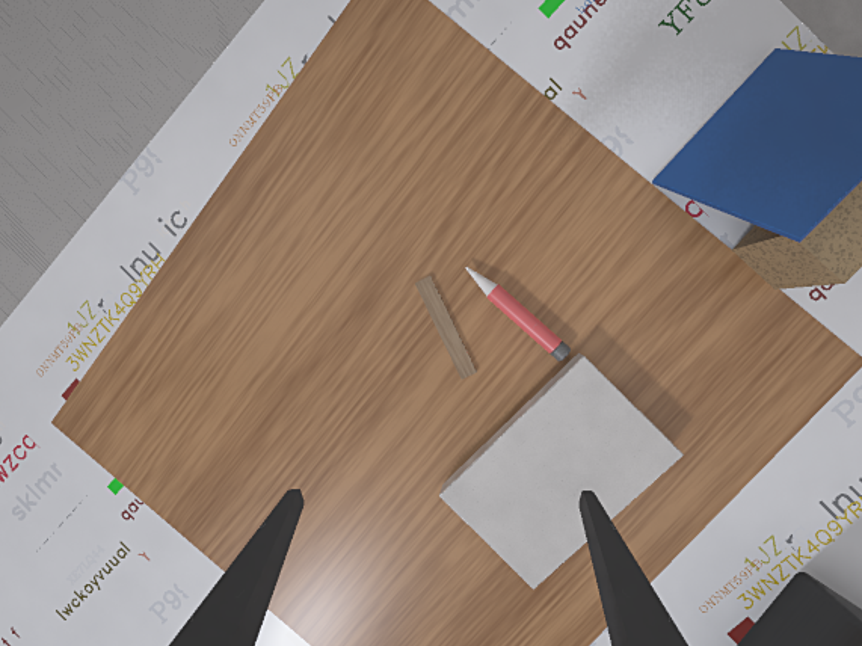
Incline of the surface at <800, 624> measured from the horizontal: 90°
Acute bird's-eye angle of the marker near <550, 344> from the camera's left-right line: 41°
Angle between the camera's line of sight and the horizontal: 80°
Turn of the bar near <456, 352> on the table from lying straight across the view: 64°
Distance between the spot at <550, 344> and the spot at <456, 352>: 3 inches
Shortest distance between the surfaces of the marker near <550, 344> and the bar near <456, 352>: 1 inch
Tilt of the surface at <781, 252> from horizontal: 90°
